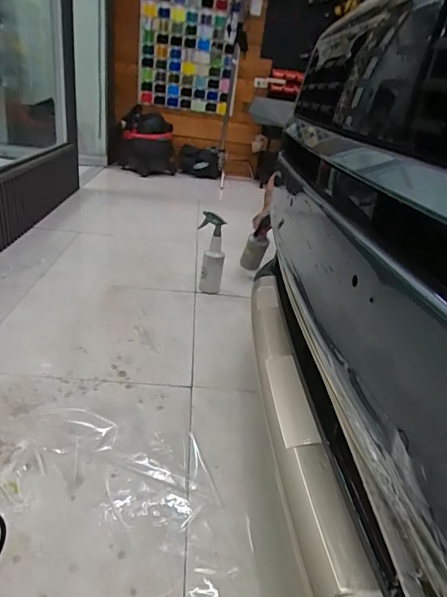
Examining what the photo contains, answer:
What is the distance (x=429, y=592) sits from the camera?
312 mm

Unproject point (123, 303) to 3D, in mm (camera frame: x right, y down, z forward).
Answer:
(-356, 16, 1508)

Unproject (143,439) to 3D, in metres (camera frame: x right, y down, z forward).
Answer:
(-0.177, 0.310, 0.936)

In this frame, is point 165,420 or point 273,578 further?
point 165,420

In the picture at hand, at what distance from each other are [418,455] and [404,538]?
93mm

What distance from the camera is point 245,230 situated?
1698 millimetres

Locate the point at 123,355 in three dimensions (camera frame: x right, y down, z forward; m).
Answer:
(-0.284, 0.161, 1.202)

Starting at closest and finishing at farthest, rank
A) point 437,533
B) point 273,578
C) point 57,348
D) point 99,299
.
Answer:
point 437,533
point 273,578
point 57,348
point 99,299

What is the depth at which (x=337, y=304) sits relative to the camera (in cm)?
45.5

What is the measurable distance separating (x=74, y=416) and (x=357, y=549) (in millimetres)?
714

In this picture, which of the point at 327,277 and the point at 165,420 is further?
the point at 165,420

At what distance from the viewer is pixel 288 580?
711mm

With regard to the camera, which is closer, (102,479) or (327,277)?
(327,277)

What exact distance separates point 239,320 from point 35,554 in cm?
96.5

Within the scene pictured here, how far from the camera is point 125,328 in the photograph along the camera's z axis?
1318 mm

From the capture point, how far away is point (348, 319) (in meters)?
0.427

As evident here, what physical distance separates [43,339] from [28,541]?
26.59 inches

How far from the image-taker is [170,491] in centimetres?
83.9

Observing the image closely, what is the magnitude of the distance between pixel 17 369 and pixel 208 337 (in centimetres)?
58.3

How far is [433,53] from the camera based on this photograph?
36.8cm

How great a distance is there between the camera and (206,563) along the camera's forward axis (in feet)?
2.343

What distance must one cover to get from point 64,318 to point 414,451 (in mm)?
1312

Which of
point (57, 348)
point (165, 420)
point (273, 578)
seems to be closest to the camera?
point (273, 578)
